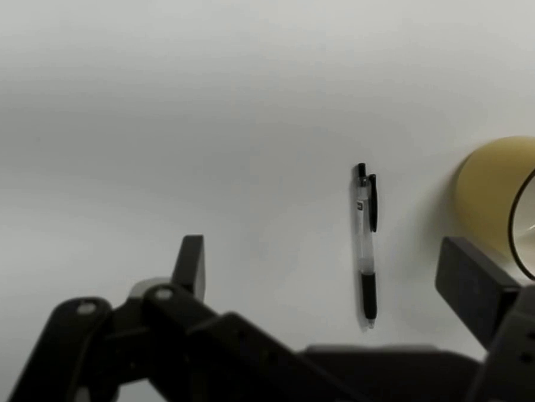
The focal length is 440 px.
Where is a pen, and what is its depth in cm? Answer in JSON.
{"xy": [365, 180], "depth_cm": 33.7}
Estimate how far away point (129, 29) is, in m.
0.31
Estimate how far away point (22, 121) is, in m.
0.33
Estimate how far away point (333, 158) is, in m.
0.34
